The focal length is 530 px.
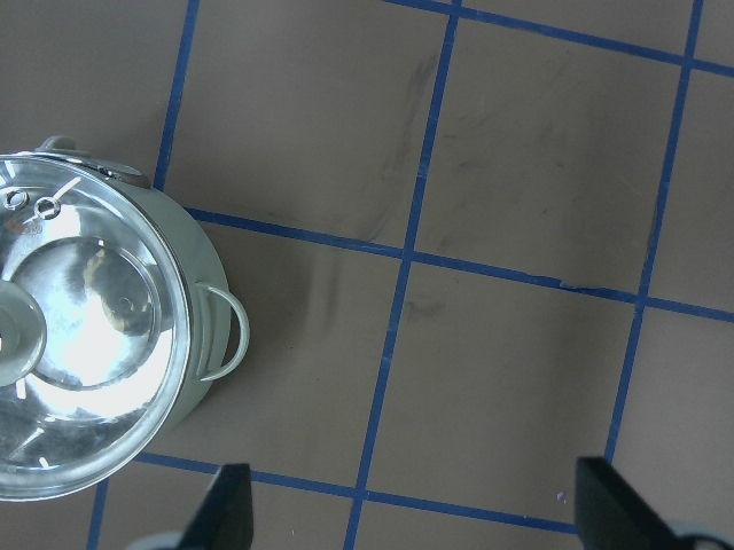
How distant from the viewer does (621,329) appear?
0.526m

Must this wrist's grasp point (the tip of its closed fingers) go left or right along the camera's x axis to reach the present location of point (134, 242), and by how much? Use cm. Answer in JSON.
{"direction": "left", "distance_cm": 20.4}

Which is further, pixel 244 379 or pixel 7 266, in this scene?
pixel 244 379

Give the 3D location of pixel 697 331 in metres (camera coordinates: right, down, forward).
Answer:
(0.325, 0.060, 0.530)

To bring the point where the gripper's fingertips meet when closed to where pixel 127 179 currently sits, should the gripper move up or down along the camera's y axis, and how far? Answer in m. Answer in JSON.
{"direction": "up", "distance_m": 0.130}

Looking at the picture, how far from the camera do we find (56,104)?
49.2 cm

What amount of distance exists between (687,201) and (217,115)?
0.466 metres

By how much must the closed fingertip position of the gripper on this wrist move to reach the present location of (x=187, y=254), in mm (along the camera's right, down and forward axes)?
(-148, -72, 230)

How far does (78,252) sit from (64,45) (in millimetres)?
206

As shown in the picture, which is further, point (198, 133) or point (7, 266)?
point (198, 133)

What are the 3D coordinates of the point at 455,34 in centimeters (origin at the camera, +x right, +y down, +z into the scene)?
(7.8, -22.7, 50.8)

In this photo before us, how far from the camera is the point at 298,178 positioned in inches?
19.90

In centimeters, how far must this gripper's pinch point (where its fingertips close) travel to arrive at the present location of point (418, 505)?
40.2

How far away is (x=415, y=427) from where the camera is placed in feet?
1.704

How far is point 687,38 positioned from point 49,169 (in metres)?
0.578

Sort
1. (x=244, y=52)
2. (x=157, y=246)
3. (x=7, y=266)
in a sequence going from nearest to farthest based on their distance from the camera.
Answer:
(x=157, y=246), (x=7, y=266), (x=244, y=52)

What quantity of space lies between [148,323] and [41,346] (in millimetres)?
120

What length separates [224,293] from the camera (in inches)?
15.14

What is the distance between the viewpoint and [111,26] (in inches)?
19.36

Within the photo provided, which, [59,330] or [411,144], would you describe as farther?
[411,144]

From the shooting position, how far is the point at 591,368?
0.526 metres

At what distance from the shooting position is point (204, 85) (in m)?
0.498

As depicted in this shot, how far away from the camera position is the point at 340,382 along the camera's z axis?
514 millimetres

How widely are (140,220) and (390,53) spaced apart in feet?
0.930

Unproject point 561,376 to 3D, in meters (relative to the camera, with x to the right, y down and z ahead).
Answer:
(0.186, 0.104, 0.525)

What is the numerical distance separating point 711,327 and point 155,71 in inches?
23.51

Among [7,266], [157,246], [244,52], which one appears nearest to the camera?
[157,246]
